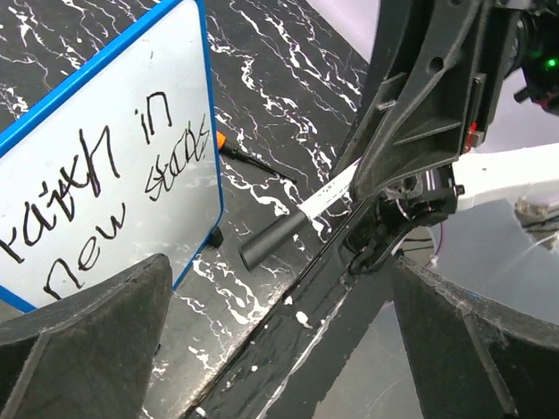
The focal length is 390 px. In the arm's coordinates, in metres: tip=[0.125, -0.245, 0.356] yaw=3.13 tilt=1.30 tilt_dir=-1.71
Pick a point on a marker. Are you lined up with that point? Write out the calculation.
Marker: at (268, 240)
Going straight down, the gripper lands at: (162, 340)
Offset right in the picture ≈ 0.009 m
Offset up in the picture ≈ 0.022 m
Picture right, in the arm's axes = (cos(yaw), sin(yaw)) = (cos(3.13), sin(3.13)) = (-1.000, 0.012)
Picture up, in the arm's axes = (-sin(yaw), cos(yaw)) = (-0.012, -1.000)
Move = offset right · picture right + offset up · picture up = 0.009 · (-1.000, 0.012) + 0.022 · (-0.012, -1.000) = (-0.009, -0.022) m
New position = tip + move = (0.125, -0.245) + (-0.009, -0.022) = (0.116, -0.267) m
Length of the move = √((-0.009)² + (-0.022)²) = 0.024 m
Lined up (within 0.02 m)? 0.024 ≥ 0.02, so no
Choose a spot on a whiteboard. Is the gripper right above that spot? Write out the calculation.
Whiteboard: at (86, 194)
Going straight down, the gripper lands at: (162, 340)
Offset right in the picture ≈ -0.083 m
Offset up in the picture ≈ 0.063 m
Picture right, in the arm's axes = (cos(yaw), sin(yaw)) = (cos(3.13), sin(3.13)) = (-1.000, 0.012)
Picture up, in the arm's axes = (-sin(yaw), cos(yaw)) = (-0.012, -1.000)
Move = offset right · picture right + offset up · picture up = -0.083 · (-1.000, 0.012) + 0.063 · (-0.012, -1.000) = (0.082, -0.064) m
New position = tip + move = (0.125, -0.245) + (0.082, -0.064) = (0.207, -0.309) m
Length of the move = √(0.082² + (-0.064)²) = 0.104 m
Lined up (within 0.02 m)? 0.104 ≥ 0.02, so no
